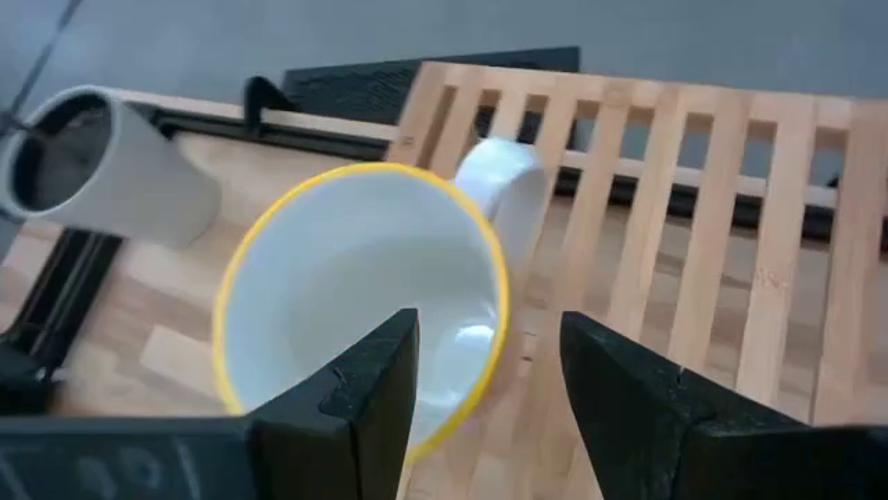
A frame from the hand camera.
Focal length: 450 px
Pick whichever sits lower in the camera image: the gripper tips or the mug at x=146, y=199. the gripper tips
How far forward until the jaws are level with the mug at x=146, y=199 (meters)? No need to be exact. around 0.32 m
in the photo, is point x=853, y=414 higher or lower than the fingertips lower
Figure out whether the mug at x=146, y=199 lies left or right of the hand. left
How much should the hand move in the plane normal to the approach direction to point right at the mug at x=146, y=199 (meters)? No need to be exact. left: 0.30 m / down: 0.05 m
